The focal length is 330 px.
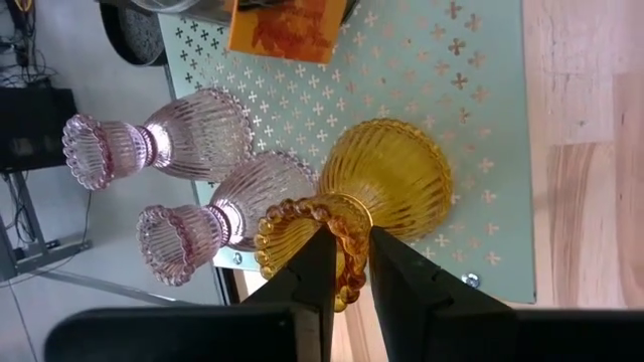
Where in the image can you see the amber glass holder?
(387, 186)

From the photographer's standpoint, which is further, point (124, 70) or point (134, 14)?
point (124, 70)

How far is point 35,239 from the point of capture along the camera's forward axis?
2125mm

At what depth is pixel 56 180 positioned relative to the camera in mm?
2330

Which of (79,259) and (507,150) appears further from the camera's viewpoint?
(79,259)

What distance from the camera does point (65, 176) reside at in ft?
7.435

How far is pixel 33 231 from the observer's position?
6.992ft

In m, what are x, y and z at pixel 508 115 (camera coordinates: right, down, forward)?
(0.096, -0.036, 0.170)

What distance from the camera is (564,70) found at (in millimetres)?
276

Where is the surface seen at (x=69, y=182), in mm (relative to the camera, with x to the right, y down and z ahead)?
(-1788, -13, 2261)

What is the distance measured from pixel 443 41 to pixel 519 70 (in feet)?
0.136

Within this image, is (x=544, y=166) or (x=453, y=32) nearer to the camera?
(x=453, y=32)

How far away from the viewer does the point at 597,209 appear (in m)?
0.284

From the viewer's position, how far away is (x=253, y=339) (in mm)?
36

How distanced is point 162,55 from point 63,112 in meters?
2.231

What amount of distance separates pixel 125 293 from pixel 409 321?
2.600m

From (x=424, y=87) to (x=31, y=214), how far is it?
2.825 metres

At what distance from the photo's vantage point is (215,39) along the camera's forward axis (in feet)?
0.748
